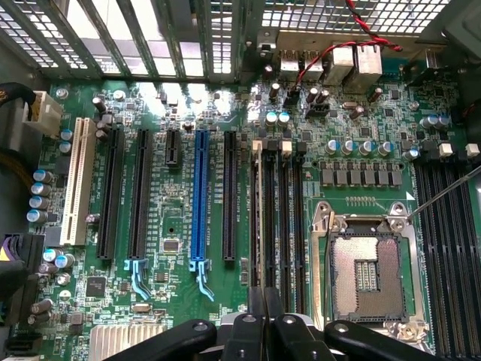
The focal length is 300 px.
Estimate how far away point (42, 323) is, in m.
0.186
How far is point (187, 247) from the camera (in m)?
0.202
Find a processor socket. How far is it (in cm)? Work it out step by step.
Pixel: (368, 274)
Endpoints: (365, 233), (370, 322)
Size in pixels = sqrt((370 - 365)^2 + (322 - 233)^2) = 89 px
Physical size: about 5.9 cm
Distance from the camera = focal length * physical size / size in pixels = 300 * 5.9 / 89 = 19.9 cm
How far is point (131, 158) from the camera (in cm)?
21.3
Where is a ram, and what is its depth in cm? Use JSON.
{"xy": [257, 218], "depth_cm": 20.8}
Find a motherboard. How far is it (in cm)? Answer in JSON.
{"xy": [166, 249], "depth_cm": 20.1}
